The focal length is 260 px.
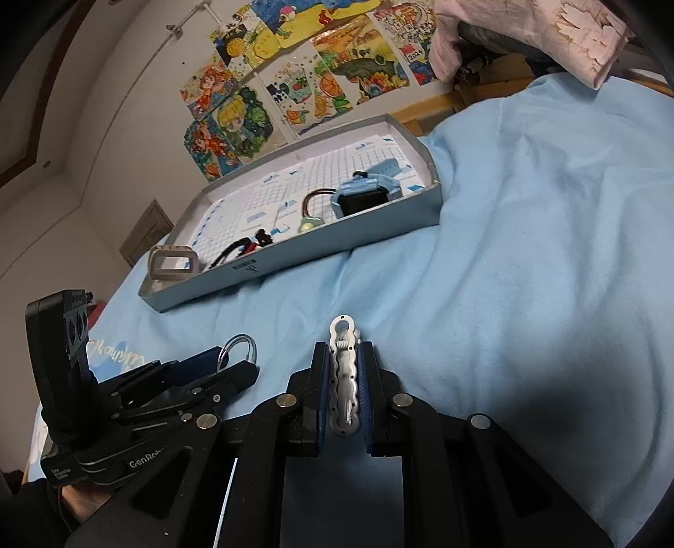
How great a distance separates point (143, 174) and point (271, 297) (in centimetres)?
172.3

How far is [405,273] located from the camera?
14.3 cm

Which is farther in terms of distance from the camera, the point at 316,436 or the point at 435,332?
the point at 435,332

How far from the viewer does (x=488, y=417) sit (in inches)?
2.49

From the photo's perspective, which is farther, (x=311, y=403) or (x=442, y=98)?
(x=442, y=98)

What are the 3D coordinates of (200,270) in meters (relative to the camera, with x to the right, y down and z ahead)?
(-0.163, -0.016, 0.274)

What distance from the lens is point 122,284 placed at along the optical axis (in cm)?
43.7

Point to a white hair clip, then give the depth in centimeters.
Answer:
(346, 375), 11.0 centimeters

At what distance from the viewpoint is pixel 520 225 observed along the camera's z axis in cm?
9.6

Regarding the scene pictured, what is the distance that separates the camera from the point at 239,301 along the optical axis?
0.690ft

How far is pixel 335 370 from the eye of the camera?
0.112 meters

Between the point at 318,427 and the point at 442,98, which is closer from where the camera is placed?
the point at 318,427

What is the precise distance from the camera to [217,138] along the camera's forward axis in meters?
1.014

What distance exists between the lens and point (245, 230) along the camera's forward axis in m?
0.282

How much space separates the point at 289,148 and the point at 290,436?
1.331ft

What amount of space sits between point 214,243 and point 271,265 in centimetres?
14.1

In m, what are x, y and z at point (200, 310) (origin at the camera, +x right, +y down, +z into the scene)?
(-0.139, 0.027, 0.232)

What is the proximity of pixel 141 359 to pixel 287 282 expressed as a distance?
0.690 feet
